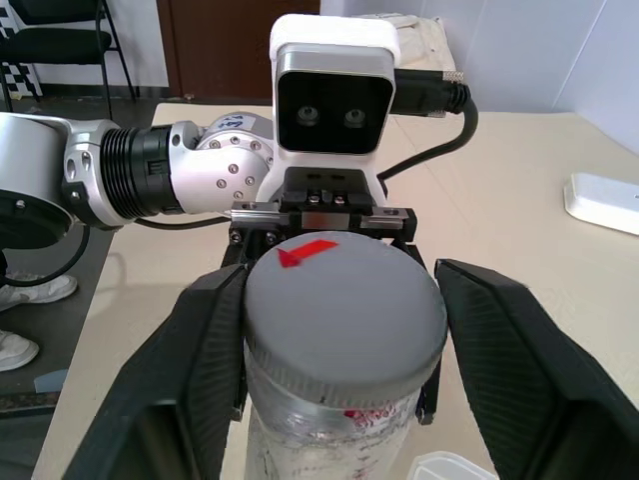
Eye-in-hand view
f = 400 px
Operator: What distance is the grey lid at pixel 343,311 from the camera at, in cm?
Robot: 9
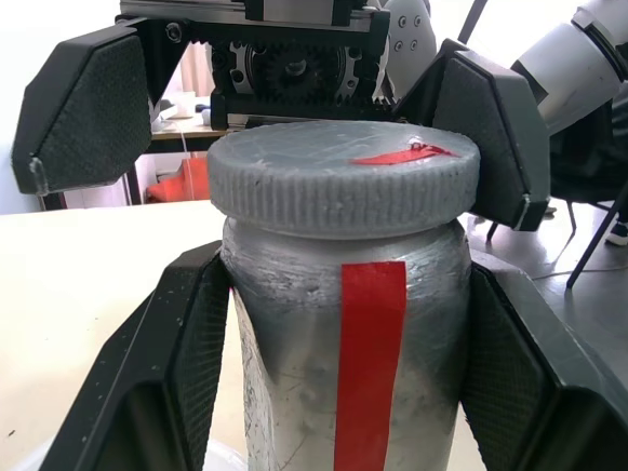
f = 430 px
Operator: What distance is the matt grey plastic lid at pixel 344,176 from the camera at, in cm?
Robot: 6
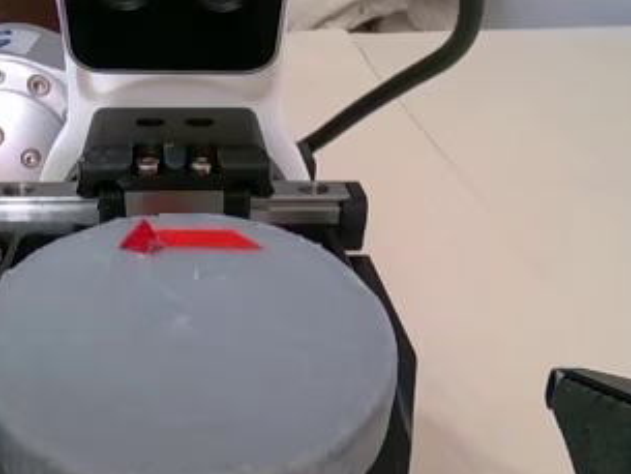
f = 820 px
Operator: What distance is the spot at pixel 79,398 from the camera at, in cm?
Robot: 8
